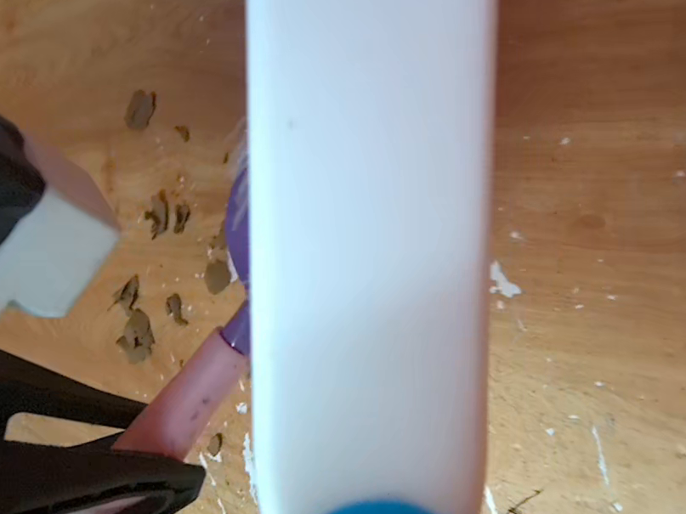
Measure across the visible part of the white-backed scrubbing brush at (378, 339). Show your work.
True size ≈ 2.7 cm
Opposite edges: (253, 338), (487, 340)
Size in the image = √((487 - 253)² + (340 - 338)²) = 234 px
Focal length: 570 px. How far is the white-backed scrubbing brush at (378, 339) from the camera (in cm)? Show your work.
Distance = focal length · true size / size in the image = 570 · 2.7 / 234 = 6.6 cm
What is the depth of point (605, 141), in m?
0.219
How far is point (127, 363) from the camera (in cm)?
41.4
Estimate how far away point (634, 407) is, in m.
0.209
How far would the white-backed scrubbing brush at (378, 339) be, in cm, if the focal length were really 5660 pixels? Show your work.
Distance = focal length · true size / size in the image = 5660 · 2.7 / 234 = 65.3 cm
